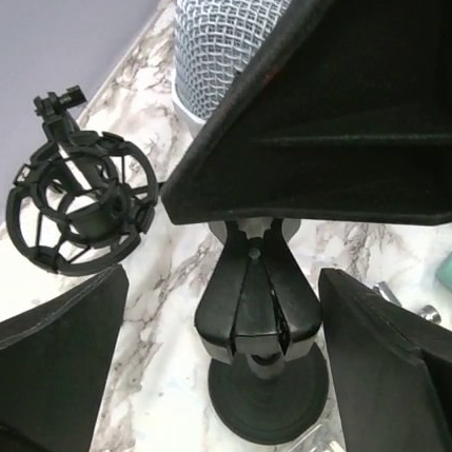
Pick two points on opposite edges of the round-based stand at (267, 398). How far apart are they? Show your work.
Actual span ≈ 10.2 cm
Opposite edges: (214, 406), (328, 389)
Span in pixels = √((328 − 214)² + (406 − 389)²) = 115 px
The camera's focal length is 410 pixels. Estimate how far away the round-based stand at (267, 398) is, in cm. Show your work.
Depth = focal length × actual span / span in pixels = 410 × 10.2 / 115 = 36.4 cm
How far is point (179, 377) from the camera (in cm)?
38.6
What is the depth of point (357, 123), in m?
0.10
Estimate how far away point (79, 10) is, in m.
0.49
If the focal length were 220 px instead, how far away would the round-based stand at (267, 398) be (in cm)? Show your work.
Depth = focal length × actual span / span in pixels = 220 × 10.2 / 115 = 19.5 cm
